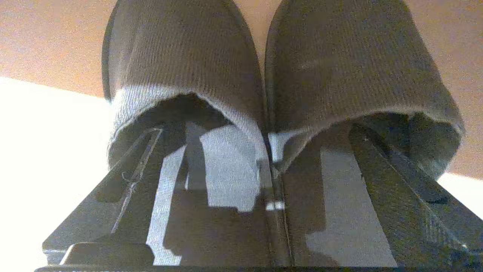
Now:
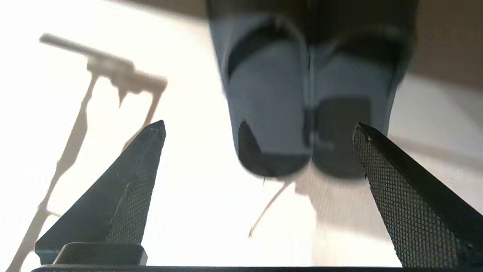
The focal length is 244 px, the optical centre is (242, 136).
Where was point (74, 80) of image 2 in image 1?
out of view
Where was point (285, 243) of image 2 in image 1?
out of view
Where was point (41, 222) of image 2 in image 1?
out of view
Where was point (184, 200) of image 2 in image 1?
out of view
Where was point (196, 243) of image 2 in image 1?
out of view
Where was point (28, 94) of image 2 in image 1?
out of view
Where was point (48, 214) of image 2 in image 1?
out of view
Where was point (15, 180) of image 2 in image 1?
out of view
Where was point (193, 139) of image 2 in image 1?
out of view
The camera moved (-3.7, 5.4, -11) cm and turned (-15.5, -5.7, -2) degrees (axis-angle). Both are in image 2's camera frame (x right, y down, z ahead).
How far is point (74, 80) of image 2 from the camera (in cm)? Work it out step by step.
Match in image 1: out of view, so can't triangulate
Depth by eye ≈ 35.3 cm
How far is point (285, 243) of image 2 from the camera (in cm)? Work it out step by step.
Match in image 1: out of view, so can't triangulate
Depth by eye ≈ 32.6 cm
